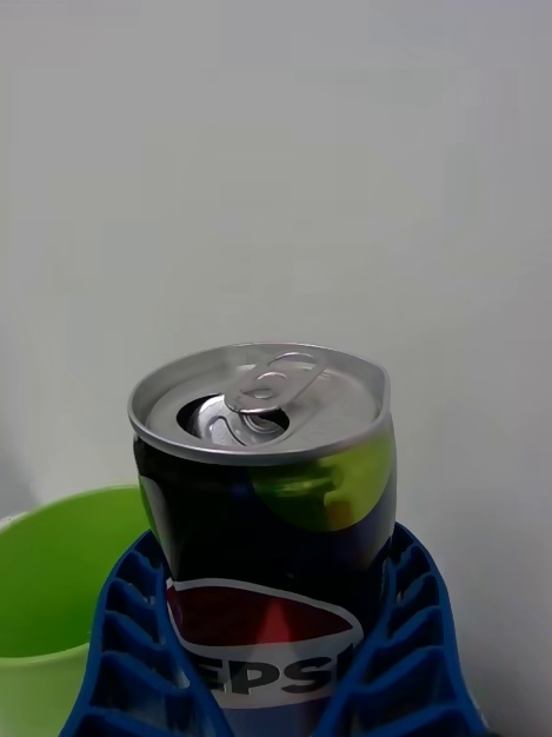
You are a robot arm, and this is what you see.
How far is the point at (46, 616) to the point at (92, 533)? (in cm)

about 6.9 cm

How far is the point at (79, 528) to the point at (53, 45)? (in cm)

about 37.2 cm

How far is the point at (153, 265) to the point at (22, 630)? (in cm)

about 29.2 cm

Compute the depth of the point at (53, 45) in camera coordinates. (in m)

about 0.339 m

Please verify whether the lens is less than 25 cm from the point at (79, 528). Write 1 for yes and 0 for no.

0

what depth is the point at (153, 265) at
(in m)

about 0.356 m

